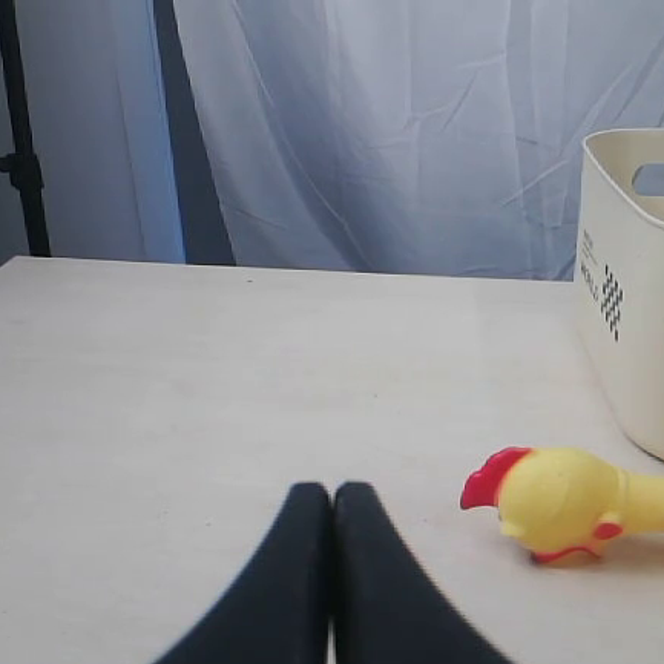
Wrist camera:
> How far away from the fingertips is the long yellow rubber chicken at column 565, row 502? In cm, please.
25.9
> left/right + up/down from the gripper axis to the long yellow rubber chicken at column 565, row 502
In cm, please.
right 10.8 / down 12.4
